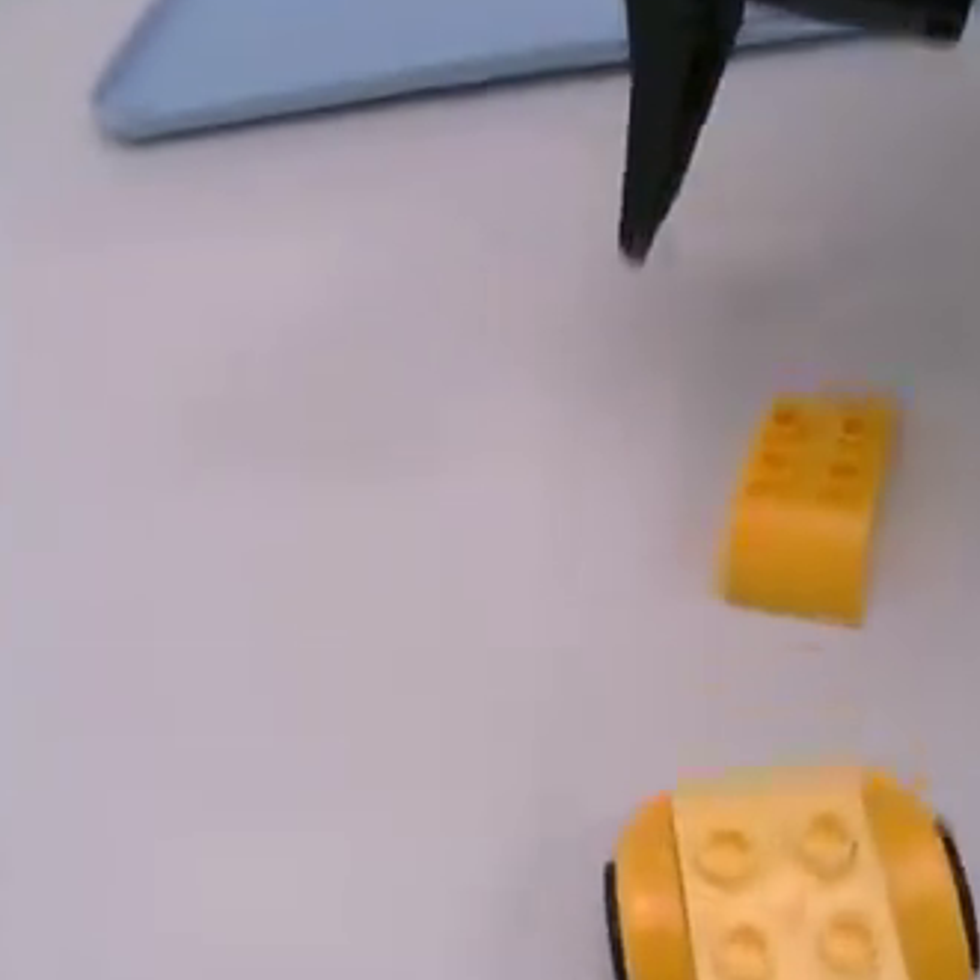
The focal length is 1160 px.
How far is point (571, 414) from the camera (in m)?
0.330
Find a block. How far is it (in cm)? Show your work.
Pixel: (812, 515)
Endpoints: (735, 489), (879, 513)
Size in the image = √((879 − 735)² + (513 − 489)²) = 146 px
Actual size ≈ 3.2 cm
Distance = focal length × actual size ÷ size in the image = 1160 × 3.2 ÷ 146 = 25.4 cm
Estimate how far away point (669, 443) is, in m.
0.315
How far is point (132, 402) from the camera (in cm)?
37.5
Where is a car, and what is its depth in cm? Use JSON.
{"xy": [806, 978], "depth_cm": 17.6}
